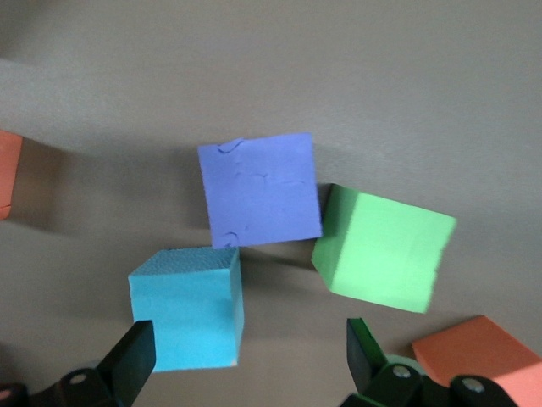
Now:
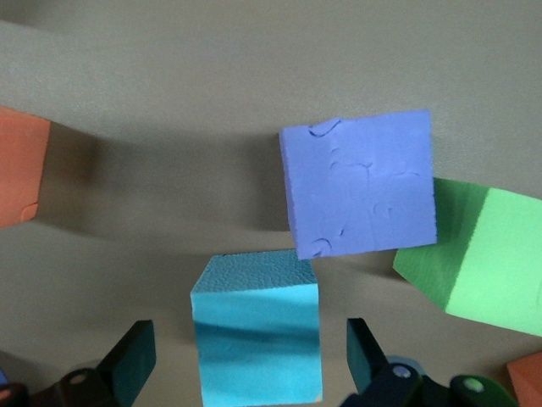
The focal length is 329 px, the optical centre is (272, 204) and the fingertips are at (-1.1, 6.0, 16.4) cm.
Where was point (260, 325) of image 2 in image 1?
[184, 301]
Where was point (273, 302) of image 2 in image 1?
[193, 283]
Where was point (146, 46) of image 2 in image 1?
[103, 76]
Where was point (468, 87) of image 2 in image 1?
[367, 111]
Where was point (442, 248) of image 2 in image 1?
[333, 242]
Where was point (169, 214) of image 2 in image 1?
[123, 215]
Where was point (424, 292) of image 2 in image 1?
[323, 277]
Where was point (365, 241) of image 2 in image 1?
[265, 234]
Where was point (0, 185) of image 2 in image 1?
out of view
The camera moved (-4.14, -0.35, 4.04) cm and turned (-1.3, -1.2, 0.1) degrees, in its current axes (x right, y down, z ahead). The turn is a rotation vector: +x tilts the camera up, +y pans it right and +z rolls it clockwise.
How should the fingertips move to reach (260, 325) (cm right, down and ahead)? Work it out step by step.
Same point in image 1: (184, 301)
Lens distortion: small
Without the rotation = (184, 301) rotated by (1.3, 1.2, -0.1) degrees = (192, 293)
Parallax in x = 192 - 260 = -68 px
Pixels from centre = 192 - 272 = -80 px
Depth = (focal length * move right - pixels from centre * move ahead) / parallax = (329 * (-4.14) - (-80) * 4.04) / (-68) = (-1362.06 - (-323.2)) / (-68) = -1038.86 / (-68) = 15.3 cm
Right of the camera = (x - centre x) * depth / focal length = (260 - 272) * 15.3 / 329 = -0.6 cm
Down from the camera = (y - centre y) * depth / focal length = (325 - 204) * 15.3 / 329 = 5.6 cm
From the fingertips = (right, down, depth) - fingertips = (-0.6, 5.6, 15.3) - (-1.1, 6.0, 16.4) = (0.5, -0.4, -1.1) cm
If I closed now, would that point be between the fingertips? yes
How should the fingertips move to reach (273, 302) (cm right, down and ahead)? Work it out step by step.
Same point in image 1: (193, 283)
Lens distortion: small
Without the rotation = (193, 283) rotated by (1.3, 1.2, -0.1) degrees = (201, 275)
Parallax in x = 201 - 273 = -72 px
Pixels from centre = 201 - 272 = -71 px
Depth = (focal length * move right - pixels from centre * move ahead) / parallax = (329 * (-4.14) - (-71) * 4.04) / (-72) = (-1362.06 - (-286.84)) / (-72) = -1075.22 / (-72) = 14.9 cm
Right of the camera = (x - centre x) * depth / focal length = (273 - 272) * 14.9 / 329 = 0.0 cm
Down from the camera = (y - centre y) * depth / focal length = (302 - 204) * 14.9 / 329 = 4.4 cm
From the fingertips = (right, down, depth) - fingertips = (0.0, 4.4, 14.9) - (-1.1, 6.0, 16.4) = (1.1, -1.6, -1.5) cm
If I closed now, would that point be between the fingertips? maybe
